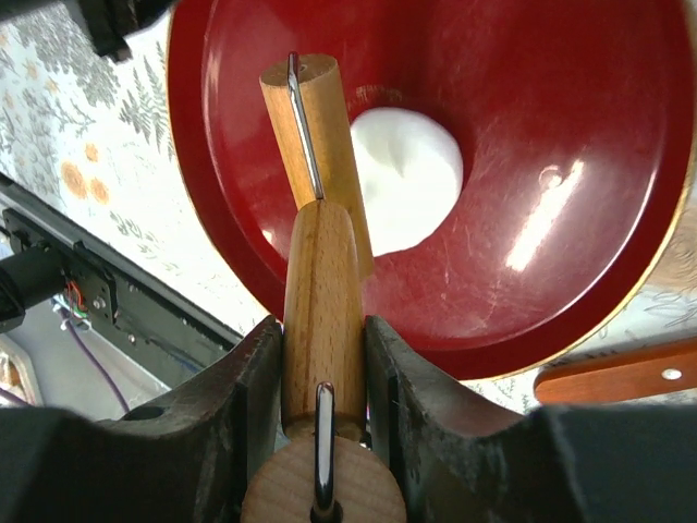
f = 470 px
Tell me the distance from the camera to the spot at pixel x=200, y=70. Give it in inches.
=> 12.5 in.
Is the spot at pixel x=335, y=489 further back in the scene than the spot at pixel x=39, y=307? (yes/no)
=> No.
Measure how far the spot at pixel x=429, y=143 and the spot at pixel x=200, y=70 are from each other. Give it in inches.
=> 6.9 in.
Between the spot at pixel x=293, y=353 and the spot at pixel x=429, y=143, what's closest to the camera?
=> The spot at pixel x=293, y=353.
